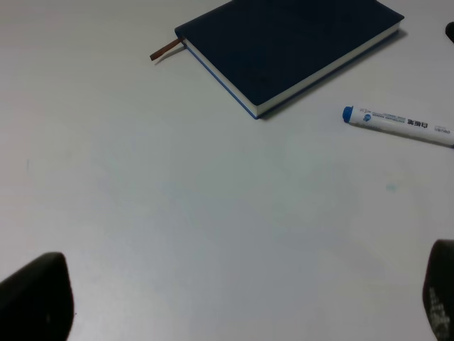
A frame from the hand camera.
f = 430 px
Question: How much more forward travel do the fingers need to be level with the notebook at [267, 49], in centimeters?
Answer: Estimated 38.7 centimeters.

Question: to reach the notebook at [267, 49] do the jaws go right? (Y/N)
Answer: Y.

